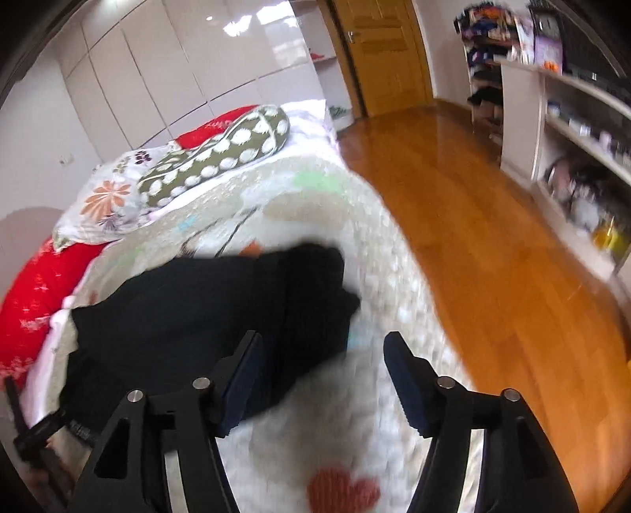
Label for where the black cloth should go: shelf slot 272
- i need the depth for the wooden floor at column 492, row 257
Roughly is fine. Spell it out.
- Seventy-four centimetres
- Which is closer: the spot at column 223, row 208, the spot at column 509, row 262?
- The spot at column 223, row 208
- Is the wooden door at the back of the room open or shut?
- The wooden door looks shut.
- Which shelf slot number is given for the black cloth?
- The black cloth should go in shelf slot 272.
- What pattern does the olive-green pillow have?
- It has rows of pale, rounded spots with a border around the edge.
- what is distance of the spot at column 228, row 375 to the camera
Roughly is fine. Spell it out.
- Eight centimetres
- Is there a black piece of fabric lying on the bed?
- Yes, a black piece of fabric is lying on the bed.
